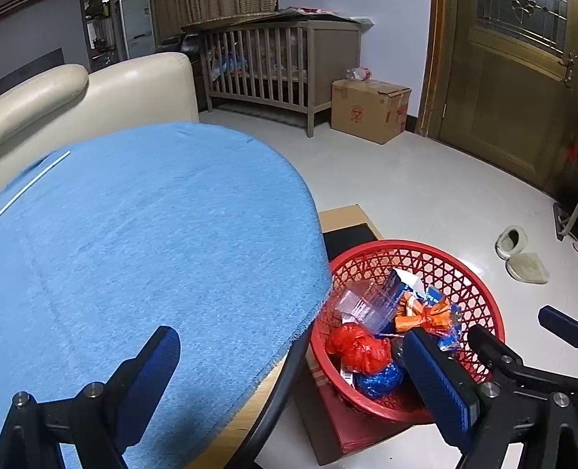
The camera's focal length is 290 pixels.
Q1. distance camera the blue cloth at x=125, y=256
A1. 30.5 centimetres

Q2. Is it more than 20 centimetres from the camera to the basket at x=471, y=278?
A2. Yes

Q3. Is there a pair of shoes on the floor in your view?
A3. Yes, a pair of shoes is lying on the floor on the right.

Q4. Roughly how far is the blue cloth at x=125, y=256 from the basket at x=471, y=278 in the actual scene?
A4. 44.1 centimetres

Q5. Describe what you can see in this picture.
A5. Black robot grippers are in front of a covered table and a round basket full of wrappers and packaging, with a slatted crib, a cardboard box and a door in the room behind.

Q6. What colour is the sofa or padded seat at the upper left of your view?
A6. Cream or off-white

